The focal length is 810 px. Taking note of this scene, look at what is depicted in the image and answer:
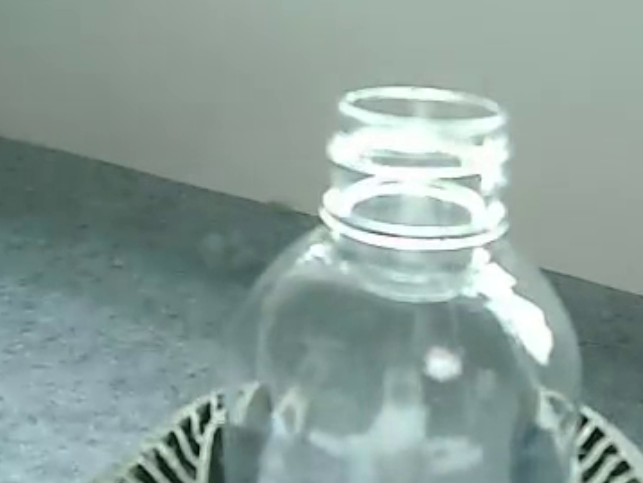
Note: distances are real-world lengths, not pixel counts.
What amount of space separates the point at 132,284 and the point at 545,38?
261 mm

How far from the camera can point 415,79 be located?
0.48 meters

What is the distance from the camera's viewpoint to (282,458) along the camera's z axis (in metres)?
0.10

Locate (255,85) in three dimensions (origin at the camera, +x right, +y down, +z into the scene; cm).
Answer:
(-4.2, -10.0, 52.1)

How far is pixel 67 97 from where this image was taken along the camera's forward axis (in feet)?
1.93

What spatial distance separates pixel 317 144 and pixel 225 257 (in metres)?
0.10

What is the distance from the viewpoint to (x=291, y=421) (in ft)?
0.31

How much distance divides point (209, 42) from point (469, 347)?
46.8 cm

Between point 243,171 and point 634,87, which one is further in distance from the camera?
point 243,171

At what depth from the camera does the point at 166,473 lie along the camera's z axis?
100mm

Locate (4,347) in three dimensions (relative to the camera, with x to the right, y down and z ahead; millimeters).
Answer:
(-147, 49, 386)

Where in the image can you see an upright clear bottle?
[394,410]

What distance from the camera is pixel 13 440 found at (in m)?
0.33

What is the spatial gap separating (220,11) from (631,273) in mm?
296

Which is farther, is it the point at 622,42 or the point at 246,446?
the point at 622,42

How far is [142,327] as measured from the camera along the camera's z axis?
40.6cm

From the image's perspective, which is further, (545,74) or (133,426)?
(545,74)

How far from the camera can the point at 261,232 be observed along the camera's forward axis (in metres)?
0.51
